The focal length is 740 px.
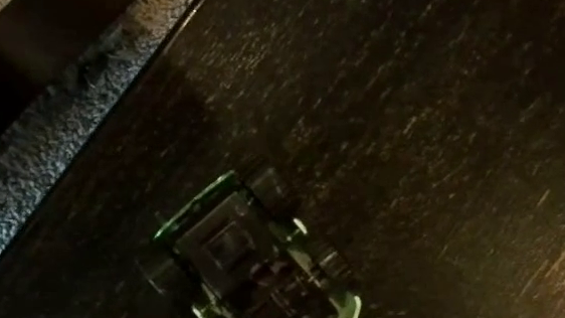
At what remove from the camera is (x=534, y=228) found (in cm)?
33.5

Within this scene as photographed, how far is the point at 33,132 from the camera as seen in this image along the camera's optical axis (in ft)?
2.361

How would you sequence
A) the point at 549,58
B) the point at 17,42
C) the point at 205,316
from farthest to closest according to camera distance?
the point at 17,42 → the point at 549,58 → the point at 205,316

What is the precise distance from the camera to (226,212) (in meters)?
0.317

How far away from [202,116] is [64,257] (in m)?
0.087

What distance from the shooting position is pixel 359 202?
12.99 inches

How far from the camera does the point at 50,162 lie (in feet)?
2.372

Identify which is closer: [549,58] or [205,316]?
[205,316]

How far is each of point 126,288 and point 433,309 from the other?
137mm

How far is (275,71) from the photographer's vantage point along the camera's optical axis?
0.331 meters

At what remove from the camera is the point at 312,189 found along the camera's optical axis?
329 millimetres

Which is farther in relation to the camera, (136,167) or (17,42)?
(17,42)

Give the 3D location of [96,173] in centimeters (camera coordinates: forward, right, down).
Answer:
(32.0, -8.2, 0.6)

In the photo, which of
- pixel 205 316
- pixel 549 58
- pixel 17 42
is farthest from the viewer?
pixel 17 42

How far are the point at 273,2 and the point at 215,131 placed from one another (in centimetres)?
6.2

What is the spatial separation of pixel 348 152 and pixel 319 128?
0.017m

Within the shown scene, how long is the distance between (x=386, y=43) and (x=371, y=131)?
0.039m

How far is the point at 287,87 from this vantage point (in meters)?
0.331

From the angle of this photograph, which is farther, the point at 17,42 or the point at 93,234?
the point at 17,42

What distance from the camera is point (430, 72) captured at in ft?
1.106

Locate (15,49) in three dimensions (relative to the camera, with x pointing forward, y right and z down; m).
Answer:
(0.598, -0.217, -0.088)

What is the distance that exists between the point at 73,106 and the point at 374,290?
0.481m

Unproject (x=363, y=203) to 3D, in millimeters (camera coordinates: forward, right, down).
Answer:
(330, 36, 20)
